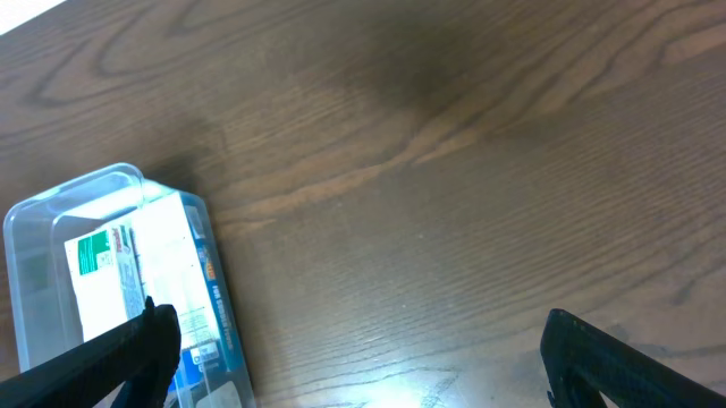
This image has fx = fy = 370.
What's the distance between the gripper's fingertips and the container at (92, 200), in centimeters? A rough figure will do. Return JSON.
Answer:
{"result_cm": 32}
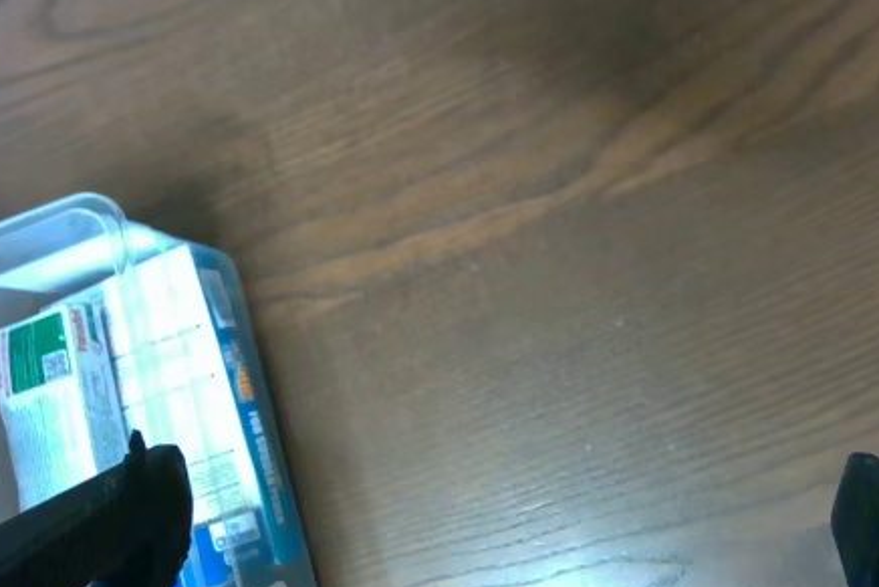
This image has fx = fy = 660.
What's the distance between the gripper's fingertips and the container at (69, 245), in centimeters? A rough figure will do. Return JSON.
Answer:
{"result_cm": 31}
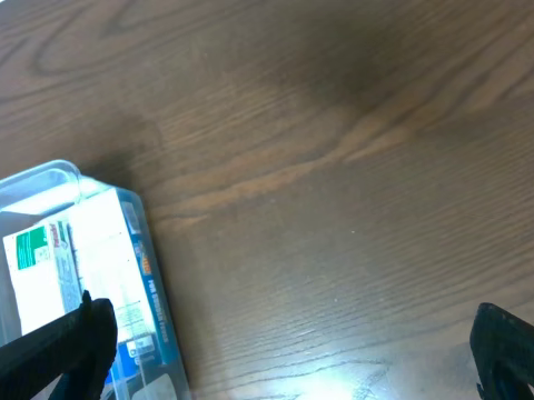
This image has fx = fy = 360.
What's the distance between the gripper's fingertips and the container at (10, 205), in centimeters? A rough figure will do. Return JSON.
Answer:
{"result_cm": 34}
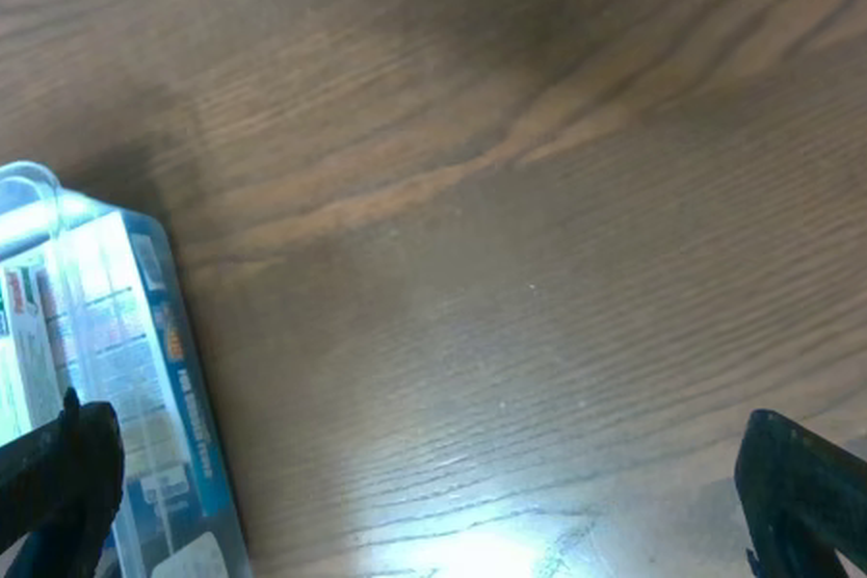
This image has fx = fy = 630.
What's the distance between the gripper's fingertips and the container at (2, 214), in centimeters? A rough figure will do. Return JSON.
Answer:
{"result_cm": 31}
